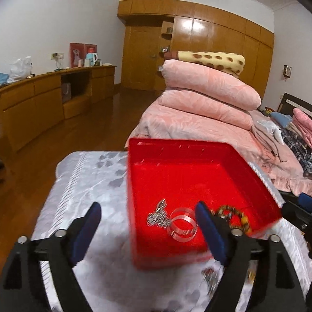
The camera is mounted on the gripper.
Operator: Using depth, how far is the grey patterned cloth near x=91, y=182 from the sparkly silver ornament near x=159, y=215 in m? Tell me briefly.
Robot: Roughly 0.143 meters.
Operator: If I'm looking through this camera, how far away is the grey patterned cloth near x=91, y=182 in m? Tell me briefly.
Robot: It's 0.260 meters away.
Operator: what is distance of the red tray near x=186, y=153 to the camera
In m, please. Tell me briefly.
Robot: About 0.336 meters from the camera.
